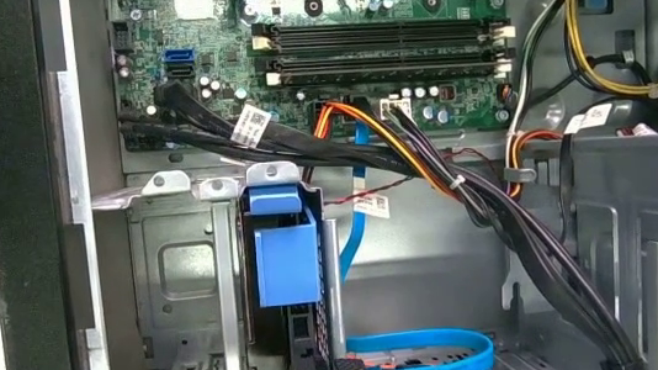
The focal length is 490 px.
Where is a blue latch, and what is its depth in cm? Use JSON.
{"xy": [286, 249], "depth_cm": 16.2}
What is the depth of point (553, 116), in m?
0.331
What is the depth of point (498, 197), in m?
0.251
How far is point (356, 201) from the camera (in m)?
0.258
